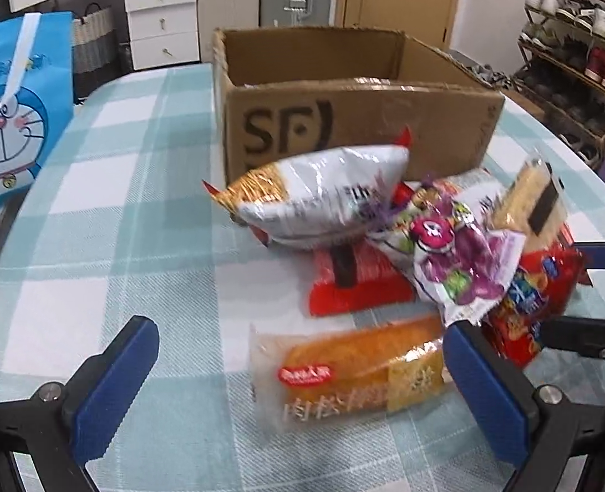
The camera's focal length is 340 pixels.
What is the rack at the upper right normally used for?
It is used for storing shoes.
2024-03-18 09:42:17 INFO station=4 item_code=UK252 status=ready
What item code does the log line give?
UK252
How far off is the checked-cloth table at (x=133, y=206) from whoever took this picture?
27.1 cm
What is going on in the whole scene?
Several wrapped snacks are piled on a table with a checked cloth, next to an open cardboard box. Two gripper fingers with blue pads reach in from the bottom of the view. A blue bag with a cartoon face is on the left, and drawers and a rack are in the background.
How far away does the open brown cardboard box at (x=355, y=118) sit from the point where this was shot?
20.9 cm
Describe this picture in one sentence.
A gripper is held over a table where several packaged snacks lie in front of an open cardboard box.
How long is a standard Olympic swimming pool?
A standard Olympic swimming pool is 50 metres long.
